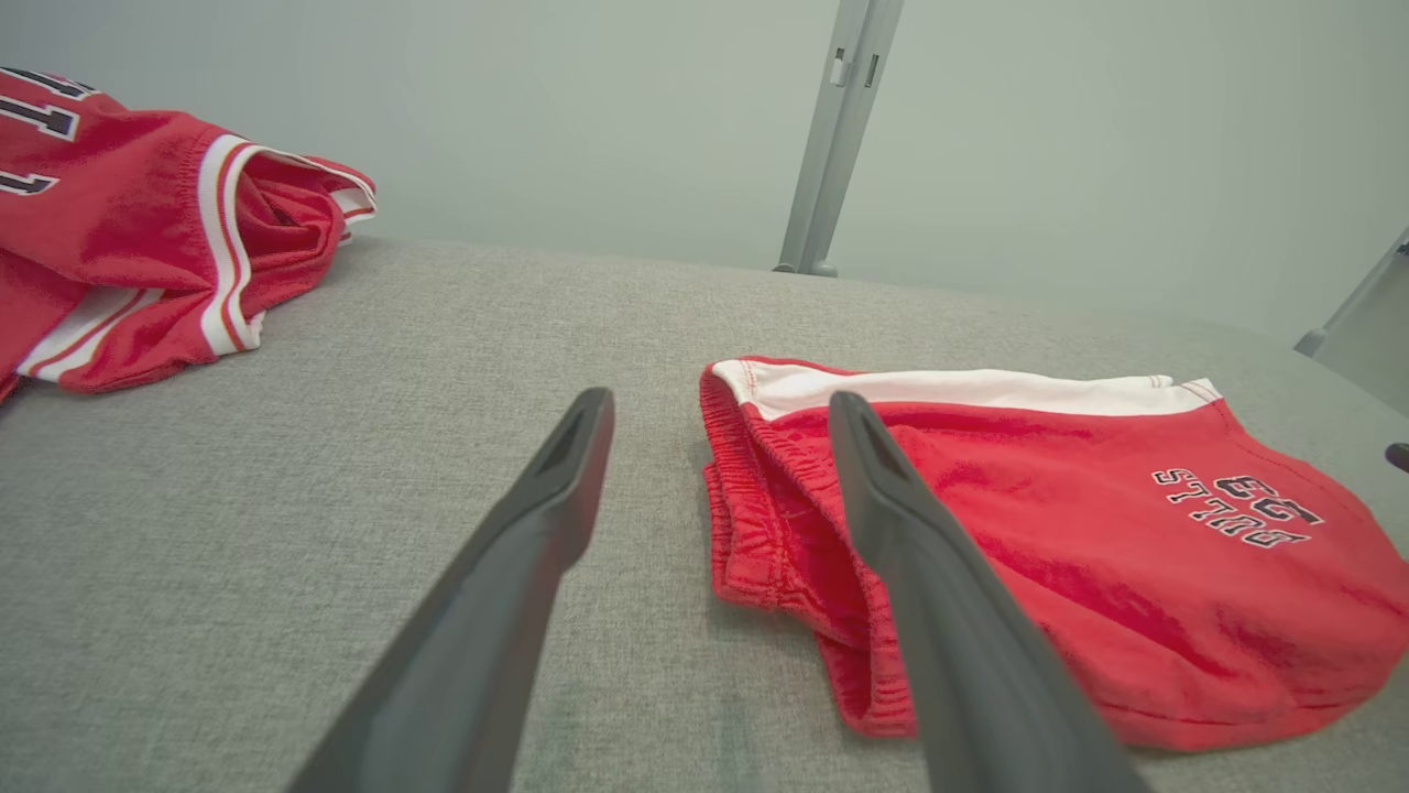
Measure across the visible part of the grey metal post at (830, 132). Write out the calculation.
Real size ≈ 6.9 cm
Opposite edges: (810, 127), (862, 140)
Apparent size = √((862 − 810)² + (140 − 127)²) = 54 px
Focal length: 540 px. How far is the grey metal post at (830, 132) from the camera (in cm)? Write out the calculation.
Depth = focal length × real size ÷ apparent size = 540 × 6.9 ÷ 54 = 69.0 cm
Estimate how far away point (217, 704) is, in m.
0.137
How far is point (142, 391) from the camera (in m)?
0.216
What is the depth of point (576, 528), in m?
0.081
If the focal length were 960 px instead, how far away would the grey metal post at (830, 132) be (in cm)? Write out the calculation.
Depth = focal length × real size ÷ apparent size = 960 × 6.9 ÷ 54 = 122.7 cm
